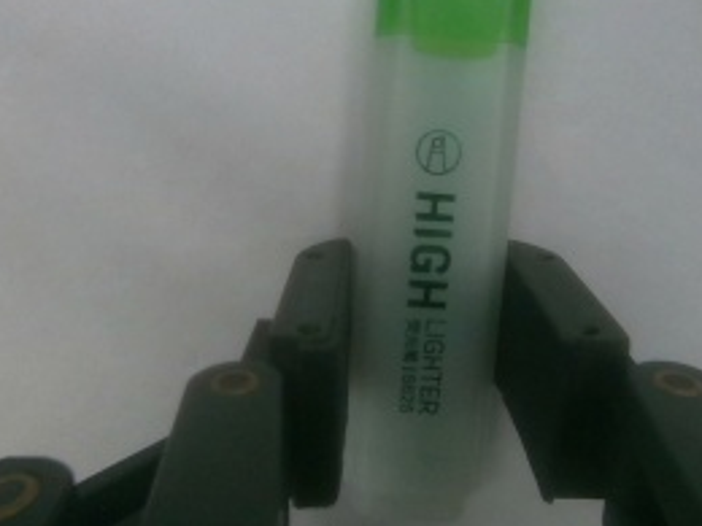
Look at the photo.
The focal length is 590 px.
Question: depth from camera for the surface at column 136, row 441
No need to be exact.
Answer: 5 inches

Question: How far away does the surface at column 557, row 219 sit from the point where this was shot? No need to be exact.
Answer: 4 inches

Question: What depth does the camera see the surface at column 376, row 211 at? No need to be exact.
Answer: 3 inches

